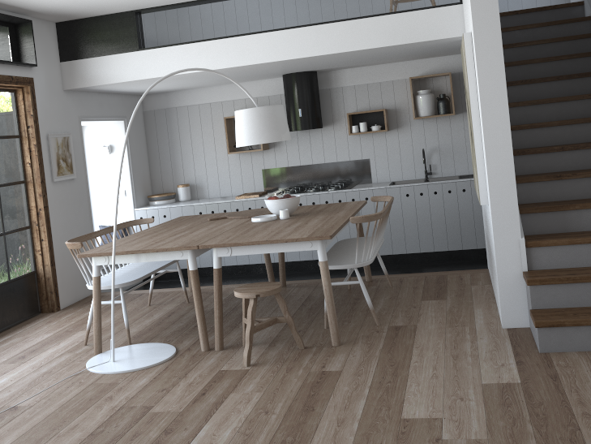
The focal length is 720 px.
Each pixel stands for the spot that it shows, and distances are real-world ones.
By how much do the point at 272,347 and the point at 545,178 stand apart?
2.30 m

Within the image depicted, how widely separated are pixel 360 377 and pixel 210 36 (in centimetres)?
400

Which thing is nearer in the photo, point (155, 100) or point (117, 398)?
point (117, 398)

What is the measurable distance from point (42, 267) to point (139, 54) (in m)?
2.26

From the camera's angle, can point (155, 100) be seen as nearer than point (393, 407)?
No

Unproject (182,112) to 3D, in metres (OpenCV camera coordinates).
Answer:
(-1.45, -1.39, 9.01)

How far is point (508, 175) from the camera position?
4.74 meters

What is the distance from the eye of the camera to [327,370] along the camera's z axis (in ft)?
14.6

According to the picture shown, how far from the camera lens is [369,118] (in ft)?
27.9

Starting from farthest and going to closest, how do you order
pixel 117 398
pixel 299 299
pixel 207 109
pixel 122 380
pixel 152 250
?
pixel 207 109
pixel 299 299
pixel 152 250
pixel 122 380
pixel 117 398

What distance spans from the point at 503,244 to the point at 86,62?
4.58 m

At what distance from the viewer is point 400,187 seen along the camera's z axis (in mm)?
7983

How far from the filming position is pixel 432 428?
348 cm

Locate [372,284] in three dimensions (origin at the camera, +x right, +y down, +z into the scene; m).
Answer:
(0.70, 0.56, 6.63)

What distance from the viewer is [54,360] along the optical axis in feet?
17.3

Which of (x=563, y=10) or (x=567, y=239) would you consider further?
(x=563, y=10)

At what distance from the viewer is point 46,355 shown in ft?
17.8

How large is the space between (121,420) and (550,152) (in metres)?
3.61

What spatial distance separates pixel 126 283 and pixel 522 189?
3.04 meters

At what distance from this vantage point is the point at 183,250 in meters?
5.09

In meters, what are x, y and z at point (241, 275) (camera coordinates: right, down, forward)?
(-0.64, 0.62, 8.49)

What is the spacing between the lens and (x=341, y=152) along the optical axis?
8644 mm

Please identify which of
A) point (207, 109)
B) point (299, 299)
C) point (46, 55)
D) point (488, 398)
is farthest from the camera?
point (207, 109)
